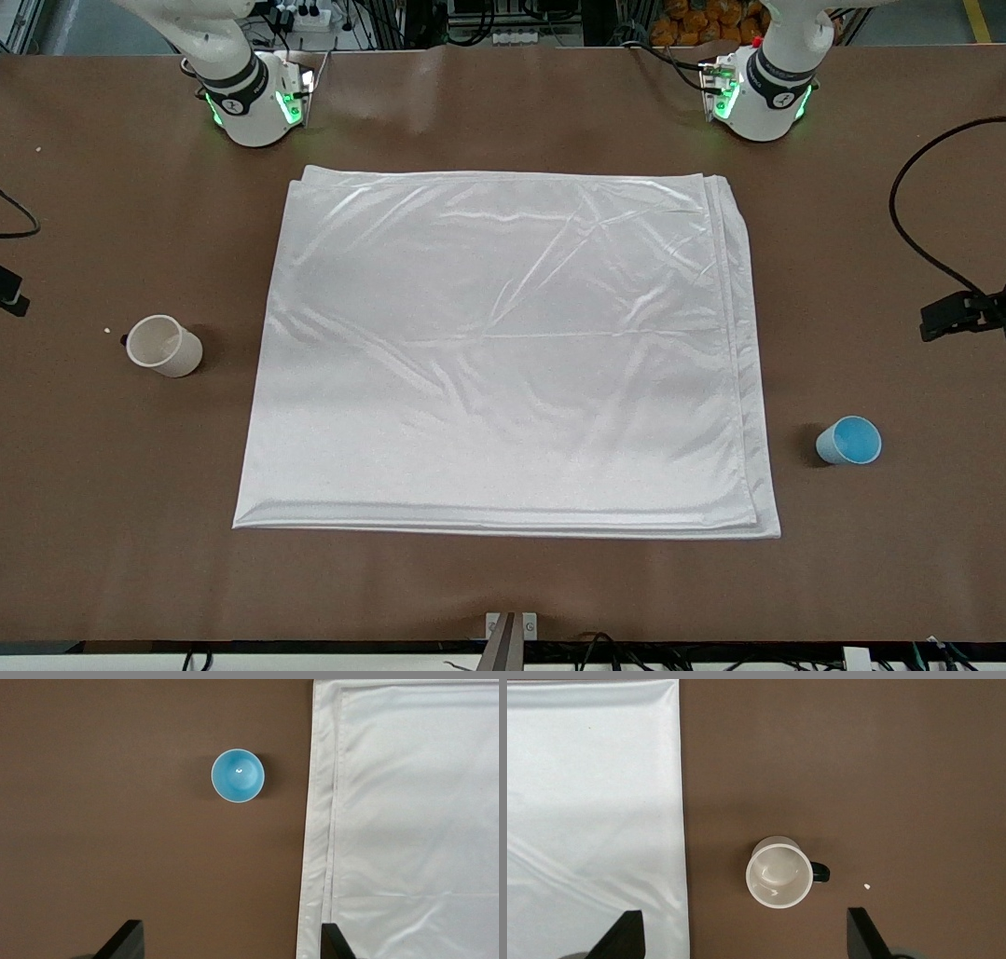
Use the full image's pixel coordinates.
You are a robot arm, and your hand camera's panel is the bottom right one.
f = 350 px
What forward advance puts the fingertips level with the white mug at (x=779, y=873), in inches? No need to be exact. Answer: Estimated 16 inches.
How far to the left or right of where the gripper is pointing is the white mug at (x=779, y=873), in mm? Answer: For the white mug at (x=779, y=873): 32 millimeters to the right.
